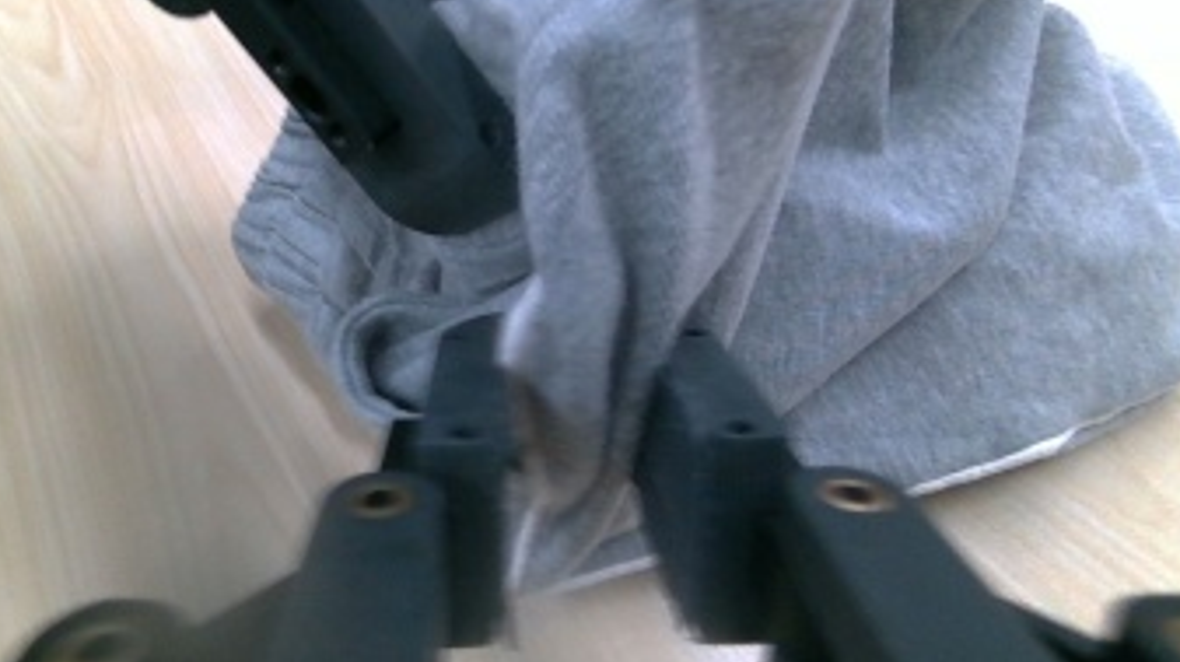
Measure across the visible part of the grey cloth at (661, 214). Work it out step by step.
Actual size ≈ 21.7 cm
Edge pixels: (288, 307), (1148, 94)
Size in pixels = √((1148 − 288)² + (307 − 94)²) = 886 px
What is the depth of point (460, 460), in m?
0.074
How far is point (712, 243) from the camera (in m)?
0.091
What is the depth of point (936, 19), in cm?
15.2
